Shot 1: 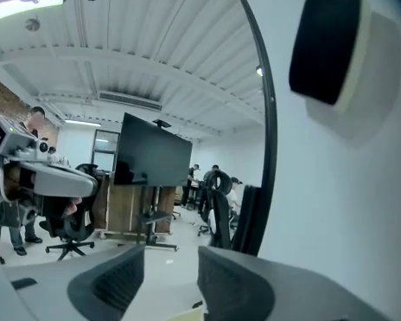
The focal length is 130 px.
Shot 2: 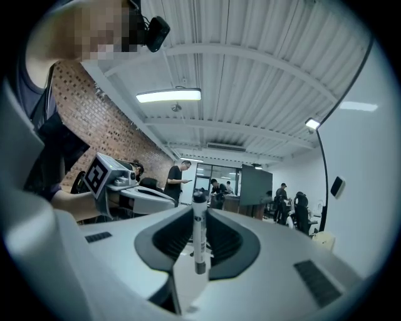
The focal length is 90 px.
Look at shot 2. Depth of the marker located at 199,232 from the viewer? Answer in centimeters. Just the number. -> 9
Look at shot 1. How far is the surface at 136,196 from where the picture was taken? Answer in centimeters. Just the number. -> 173
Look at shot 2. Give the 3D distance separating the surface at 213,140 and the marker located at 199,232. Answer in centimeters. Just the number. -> 359
